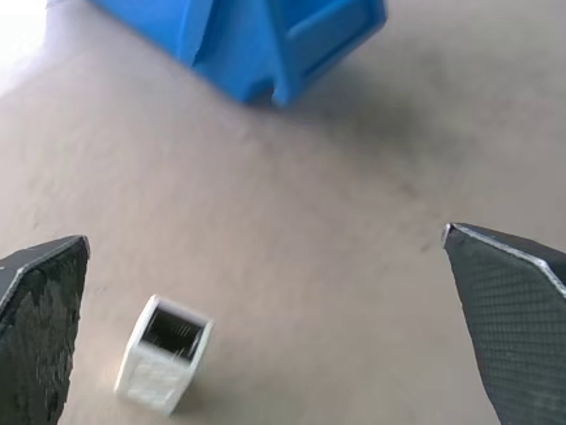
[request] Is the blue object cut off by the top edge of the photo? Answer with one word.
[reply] Yes
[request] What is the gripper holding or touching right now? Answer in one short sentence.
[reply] The gripper isn't holding anything.
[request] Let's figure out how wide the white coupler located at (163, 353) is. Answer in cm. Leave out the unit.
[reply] 1.8
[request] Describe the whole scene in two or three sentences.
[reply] A small white boxy piece with a dark opening lies on a plain greyish-beige surface, near the left gripper finger. Part of a blue plastic object with raised walls shows at the top of the photo. Two dark, textured gripper fingers come in from the left and right edges.
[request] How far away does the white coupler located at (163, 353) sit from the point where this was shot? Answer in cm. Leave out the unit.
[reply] 13.1
